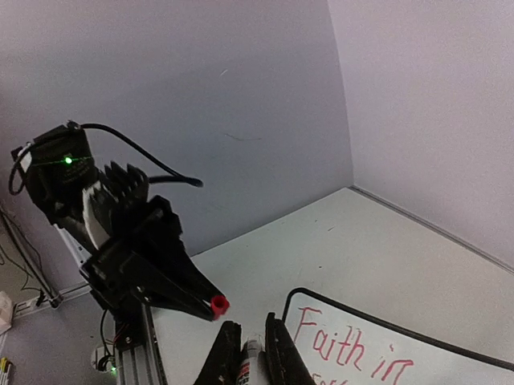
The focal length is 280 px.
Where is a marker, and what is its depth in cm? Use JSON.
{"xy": [247, 362], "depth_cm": 7.5}
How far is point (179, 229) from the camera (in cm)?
25.2
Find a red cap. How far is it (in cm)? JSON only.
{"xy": [218, 304], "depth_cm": 19.5}
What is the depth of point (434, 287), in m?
0.46
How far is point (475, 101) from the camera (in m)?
0.42
